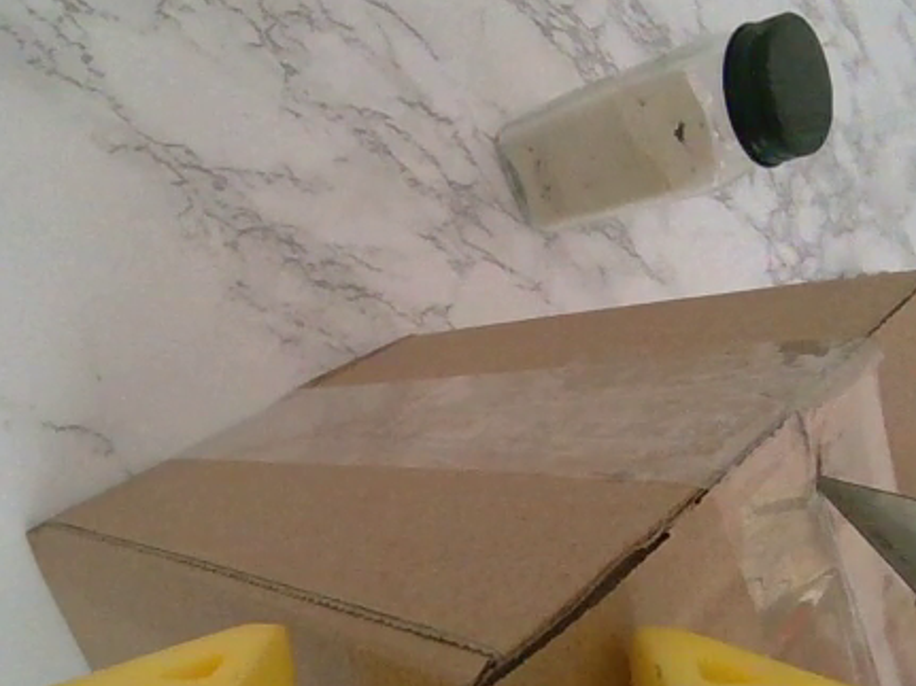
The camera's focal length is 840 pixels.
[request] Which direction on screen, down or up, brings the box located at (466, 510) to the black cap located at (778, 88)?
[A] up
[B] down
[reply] A
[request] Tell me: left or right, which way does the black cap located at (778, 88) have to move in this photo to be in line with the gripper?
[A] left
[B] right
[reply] A
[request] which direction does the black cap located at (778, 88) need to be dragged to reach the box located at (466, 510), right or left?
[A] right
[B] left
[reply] B
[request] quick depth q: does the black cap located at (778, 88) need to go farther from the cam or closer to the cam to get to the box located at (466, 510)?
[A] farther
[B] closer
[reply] B
